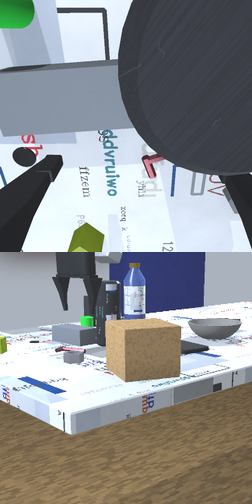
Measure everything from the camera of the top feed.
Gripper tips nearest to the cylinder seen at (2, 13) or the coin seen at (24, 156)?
cylinder
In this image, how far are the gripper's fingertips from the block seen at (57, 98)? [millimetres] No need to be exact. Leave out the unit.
73
